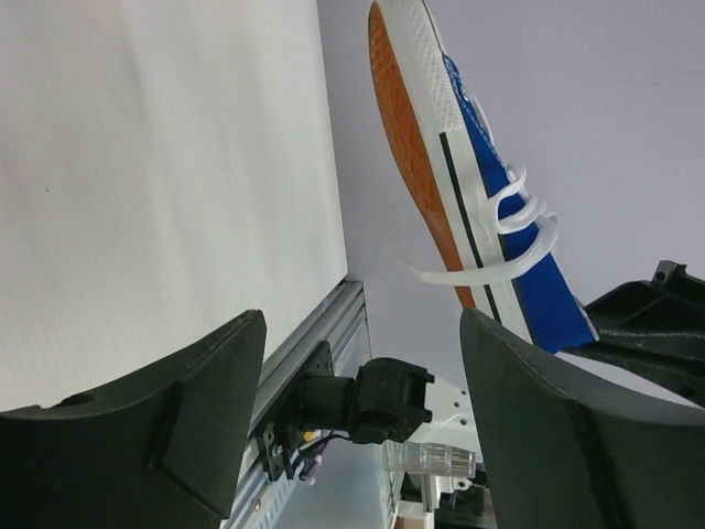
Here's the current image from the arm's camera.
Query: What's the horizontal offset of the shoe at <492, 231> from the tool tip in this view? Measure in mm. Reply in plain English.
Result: Seen from the wrist camera, the shoe at <492, 231> is offset from the fingertips by 70 mm to the right.
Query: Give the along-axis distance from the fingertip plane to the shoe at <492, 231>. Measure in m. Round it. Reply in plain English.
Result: Along the tool axis, the shoe at <492, 231> sits beyond the tool tip by 0.08 m.
